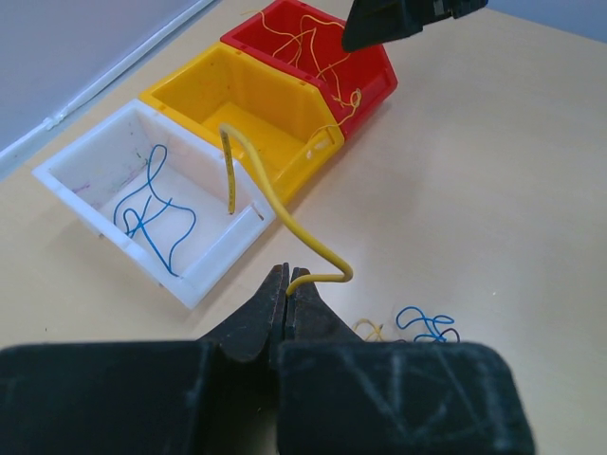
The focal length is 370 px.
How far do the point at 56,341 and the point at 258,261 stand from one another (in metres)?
0.188

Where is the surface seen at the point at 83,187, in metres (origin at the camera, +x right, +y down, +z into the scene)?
(-0.211, -0.043, 0.349)

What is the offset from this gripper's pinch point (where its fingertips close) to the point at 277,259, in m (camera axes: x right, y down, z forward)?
(-0.022, 0.010, 0.212)

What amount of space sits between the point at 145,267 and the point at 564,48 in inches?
25.30

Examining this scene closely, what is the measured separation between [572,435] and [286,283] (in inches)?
12.20

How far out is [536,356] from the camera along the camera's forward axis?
319 mm

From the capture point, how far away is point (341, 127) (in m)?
0.395

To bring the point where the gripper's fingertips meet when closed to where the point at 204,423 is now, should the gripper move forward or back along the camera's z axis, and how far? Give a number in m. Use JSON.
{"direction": "back", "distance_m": 0.112}

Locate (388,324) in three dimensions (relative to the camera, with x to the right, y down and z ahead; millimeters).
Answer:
(73, 82, 331)

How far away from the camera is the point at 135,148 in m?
0.380

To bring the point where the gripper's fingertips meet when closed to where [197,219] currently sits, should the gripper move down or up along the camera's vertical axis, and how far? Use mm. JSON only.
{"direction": "up", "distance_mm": 30}

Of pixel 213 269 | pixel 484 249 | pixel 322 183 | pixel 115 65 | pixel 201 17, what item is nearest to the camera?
pixel 213 269

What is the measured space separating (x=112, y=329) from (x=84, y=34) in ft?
1.253

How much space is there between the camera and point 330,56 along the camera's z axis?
1.534 feet

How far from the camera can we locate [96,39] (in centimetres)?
48.1

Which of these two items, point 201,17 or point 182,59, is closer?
point 182,59

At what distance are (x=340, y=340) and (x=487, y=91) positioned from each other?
52.2 centimetres

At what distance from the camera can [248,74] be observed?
40.7cm

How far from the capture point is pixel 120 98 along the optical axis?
47.4cm

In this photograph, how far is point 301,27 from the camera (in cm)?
46.2

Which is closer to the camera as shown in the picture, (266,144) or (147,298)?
(147,298)

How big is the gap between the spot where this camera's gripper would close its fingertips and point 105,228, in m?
0.202

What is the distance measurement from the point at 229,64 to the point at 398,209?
0.249 meters

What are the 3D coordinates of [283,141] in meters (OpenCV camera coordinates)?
(-0.027, -0.106, 0.434)

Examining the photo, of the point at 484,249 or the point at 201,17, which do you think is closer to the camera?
the point at 484,249

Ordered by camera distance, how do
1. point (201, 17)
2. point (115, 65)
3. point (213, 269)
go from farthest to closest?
point (201, 17)
point (115, 65)
point (213, 269)

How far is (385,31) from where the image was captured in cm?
26.7
